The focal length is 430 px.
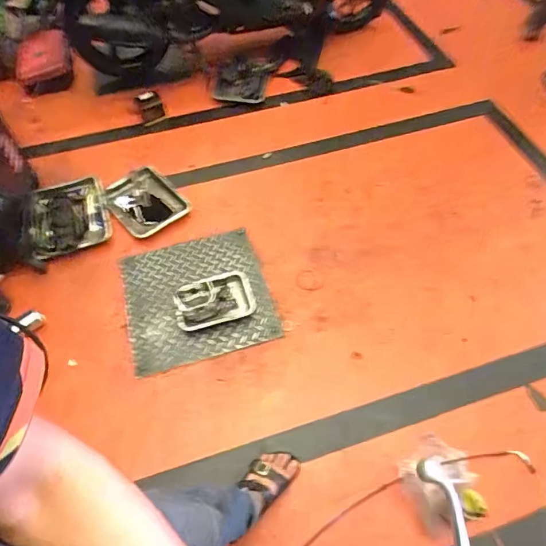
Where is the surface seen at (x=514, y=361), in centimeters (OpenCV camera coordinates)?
(83.3, 30.6, 147.4)

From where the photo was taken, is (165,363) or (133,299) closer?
(165,363)

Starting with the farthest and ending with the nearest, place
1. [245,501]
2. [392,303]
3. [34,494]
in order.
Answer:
1. [392,303]
2. [245,501]
3. [34,494]

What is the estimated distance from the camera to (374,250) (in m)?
1.65

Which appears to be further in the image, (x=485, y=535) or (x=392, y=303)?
(x=392, y=303)

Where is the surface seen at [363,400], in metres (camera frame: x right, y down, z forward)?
(0.291, 0.407, 1.369)

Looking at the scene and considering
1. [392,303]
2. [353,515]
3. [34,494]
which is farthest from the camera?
[392,303]

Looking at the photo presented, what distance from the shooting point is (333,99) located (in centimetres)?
243.4

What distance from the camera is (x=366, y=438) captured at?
130.6 centimetres

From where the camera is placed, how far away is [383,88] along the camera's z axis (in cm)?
263.3

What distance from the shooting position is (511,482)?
4.031 feet

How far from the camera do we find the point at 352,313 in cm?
151.1

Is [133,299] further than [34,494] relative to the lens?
Yes

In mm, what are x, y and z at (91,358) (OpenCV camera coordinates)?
(-616, 289, 1449)

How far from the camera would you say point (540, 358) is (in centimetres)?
148.4

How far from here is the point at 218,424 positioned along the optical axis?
1.34 m

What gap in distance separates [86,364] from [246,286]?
1.987ft

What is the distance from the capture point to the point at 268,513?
3.831 feet

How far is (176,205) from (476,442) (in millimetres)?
1414

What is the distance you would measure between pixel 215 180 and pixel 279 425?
1236 millimetres

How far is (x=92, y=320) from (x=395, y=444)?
1096mm

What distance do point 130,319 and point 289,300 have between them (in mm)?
578

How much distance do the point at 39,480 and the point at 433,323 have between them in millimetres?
1420
